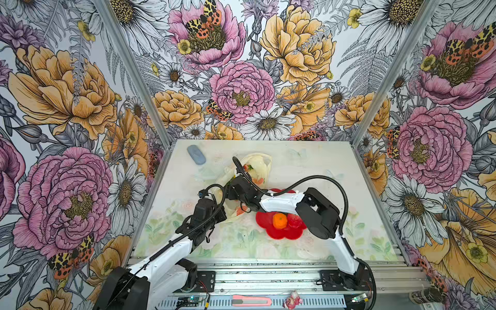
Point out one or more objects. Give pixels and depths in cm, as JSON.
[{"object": "fake orange", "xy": [280, 221], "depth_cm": 86.6}, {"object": "aluminium frame rail", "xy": [243, 274], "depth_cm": 79.0}, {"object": "green circuit board", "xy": [190, 299], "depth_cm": 71.8}, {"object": "blue-grey eraser block", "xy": [193, 150], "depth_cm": 115.6}, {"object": "dark cylindrical can", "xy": [431, 294], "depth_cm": 64.1}, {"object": "pink utility knife", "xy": [238, 301], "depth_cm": 71.5}]
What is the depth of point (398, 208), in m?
0.916
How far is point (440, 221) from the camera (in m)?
0.712
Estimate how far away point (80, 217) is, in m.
0.641
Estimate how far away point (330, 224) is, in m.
0.552
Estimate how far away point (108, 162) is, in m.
0.767
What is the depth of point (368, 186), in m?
1.046
